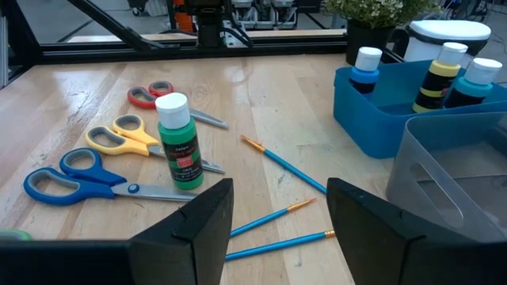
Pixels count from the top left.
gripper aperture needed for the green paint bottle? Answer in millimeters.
about 32 mm
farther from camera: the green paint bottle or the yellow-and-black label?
the yellow-and-black label
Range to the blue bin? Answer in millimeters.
about 286 mm
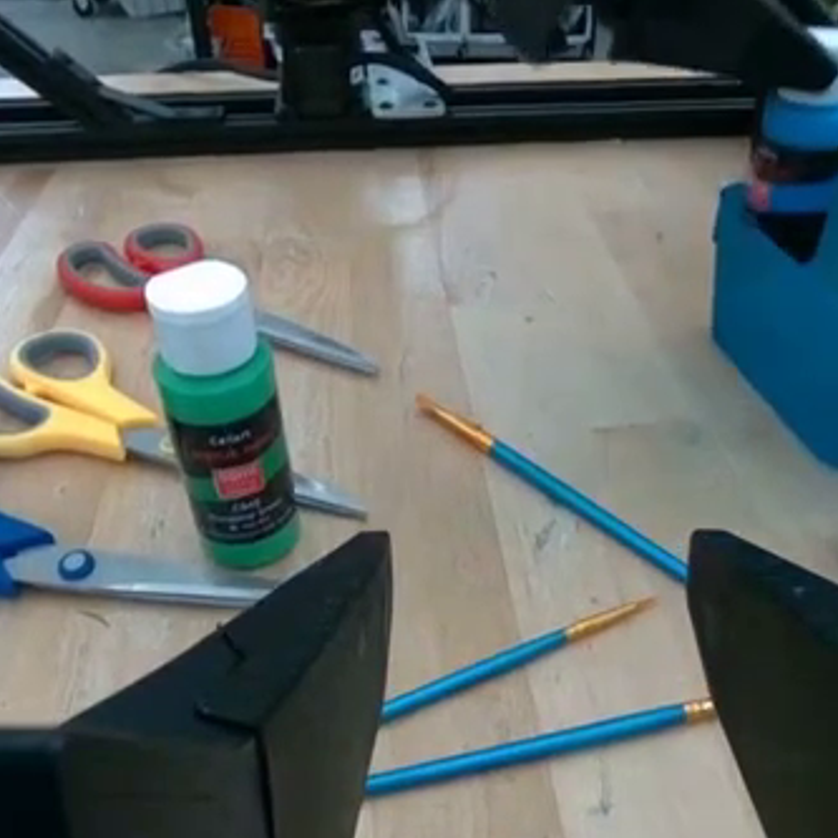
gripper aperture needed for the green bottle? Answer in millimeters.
about 32 mm
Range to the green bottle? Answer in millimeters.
about 229 mm
